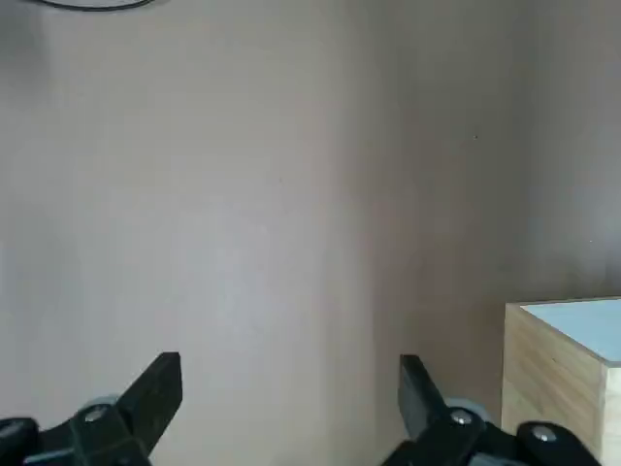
Query: Estimate the real-world distance between point x=290, y=399 and point x=399, y=148. Report lengths in centimetres.
Result: ~44.0 centimeters
Query: what's the real distance point x=289, y=80 to point x=400, y=447
Report lengths in centimetres.
Result: ~54.1 centimeters
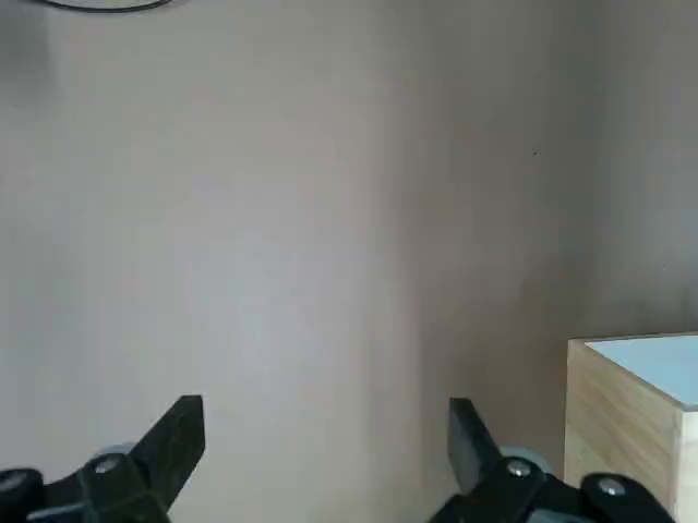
Query: Estimate the real-world distance between point x=72, y=286 and point x=184, y=409. Report lengths in centimetres.
Result: ~56.4 centimeters
Query: what's the real distance point x=524, y=266 to point x=97, y=25
Report lengths in centimetres.
Result: ~63.7 centimeters
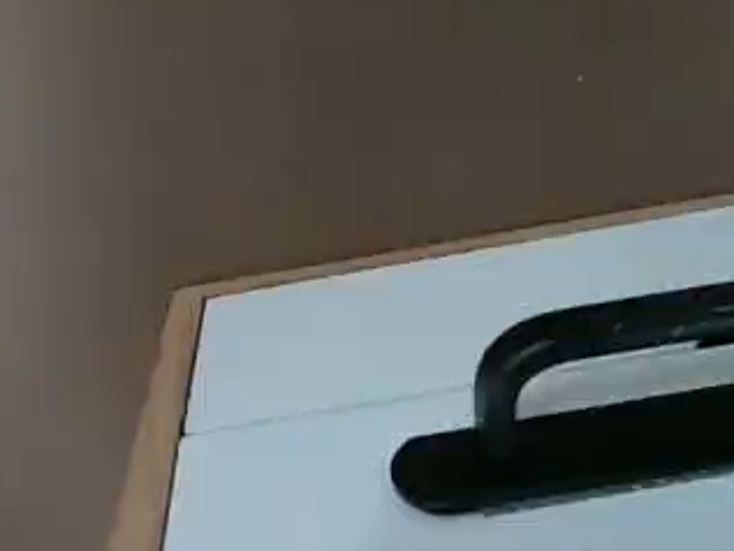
Query: Estimate the real-world distance between point x=591, y=318 and point x=452, y=79. Report lengths in centimetres.
Result: ~15.8 centimeters
Query: what's the real distance point x=651, y=96 to point x=334, y=170
Report lengths in centimetres.
Result: ~11.5 centimeters
